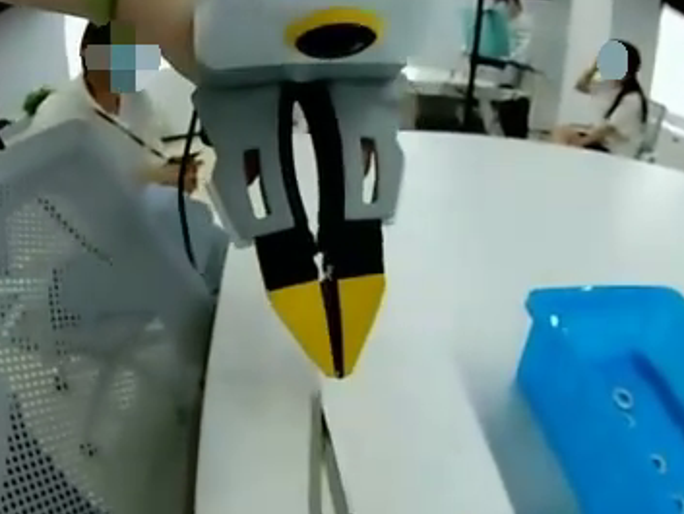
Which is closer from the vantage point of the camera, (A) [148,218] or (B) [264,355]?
(B) [264,355]

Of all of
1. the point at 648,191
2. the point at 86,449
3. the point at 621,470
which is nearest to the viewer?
the point at 621,470

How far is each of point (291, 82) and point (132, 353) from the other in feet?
0.516

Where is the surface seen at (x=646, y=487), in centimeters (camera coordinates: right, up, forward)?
(10.5, -7.4, 9.4)

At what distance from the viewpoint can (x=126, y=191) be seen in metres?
0.234

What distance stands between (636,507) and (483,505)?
6.6 cm

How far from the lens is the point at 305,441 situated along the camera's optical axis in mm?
173

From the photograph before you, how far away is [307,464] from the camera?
0.162 metres

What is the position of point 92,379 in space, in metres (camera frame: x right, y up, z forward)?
(-0.123, -0.053, 0.165)

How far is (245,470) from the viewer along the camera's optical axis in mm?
159

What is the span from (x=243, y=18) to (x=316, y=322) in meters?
0.116

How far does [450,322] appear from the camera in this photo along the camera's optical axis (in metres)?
0.247

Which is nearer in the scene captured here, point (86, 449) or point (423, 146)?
point (86, 449)

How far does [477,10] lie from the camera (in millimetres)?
1532

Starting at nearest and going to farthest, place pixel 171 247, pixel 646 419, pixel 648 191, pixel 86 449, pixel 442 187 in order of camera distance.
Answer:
pixel 86 449, pixel 646 419, pixel 171 247, pixel 442 187, pixel 648 191

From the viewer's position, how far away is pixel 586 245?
35.1 centimetres

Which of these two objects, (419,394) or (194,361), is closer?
(419,394)

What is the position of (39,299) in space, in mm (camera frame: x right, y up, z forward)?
(-147, -12, 158)

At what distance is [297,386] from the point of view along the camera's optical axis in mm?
203

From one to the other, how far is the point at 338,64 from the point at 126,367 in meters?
0.174

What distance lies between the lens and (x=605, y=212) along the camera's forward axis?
437mm

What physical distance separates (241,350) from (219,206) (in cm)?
10.6

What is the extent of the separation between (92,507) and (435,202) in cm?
39.2
